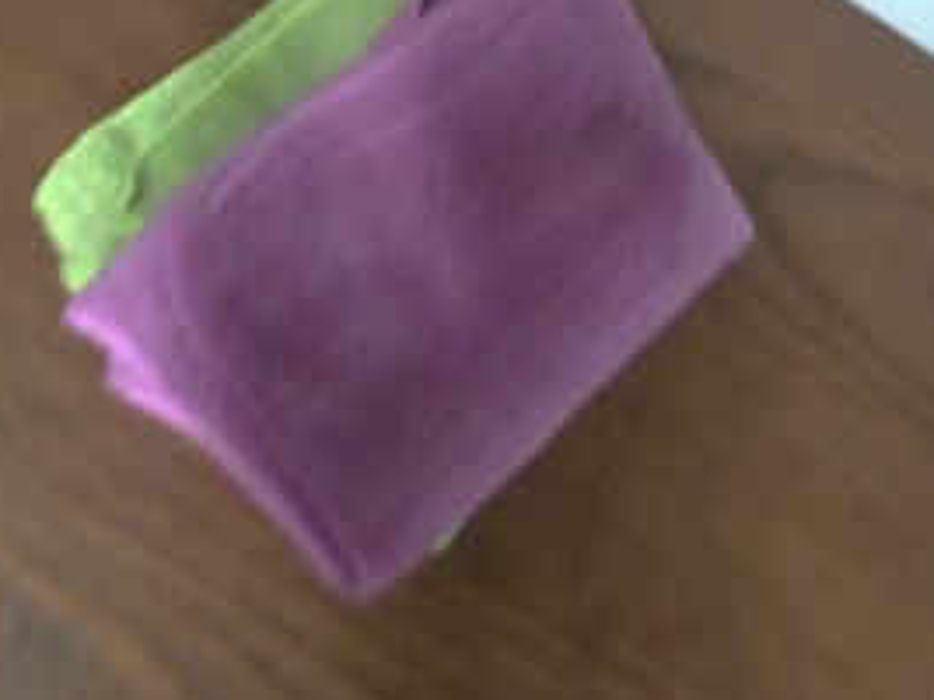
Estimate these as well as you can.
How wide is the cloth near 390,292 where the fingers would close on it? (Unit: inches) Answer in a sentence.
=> The cloth near 390,292 is approximately 4.2 inches in width.
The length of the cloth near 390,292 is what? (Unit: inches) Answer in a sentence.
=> Judging from the image, the cloth near 390,292 is about 6.2 inches long.
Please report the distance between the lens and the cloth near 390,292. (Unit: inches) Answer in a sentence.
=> The camera is separated from the cloth near 390,292 by 11.0 inches.
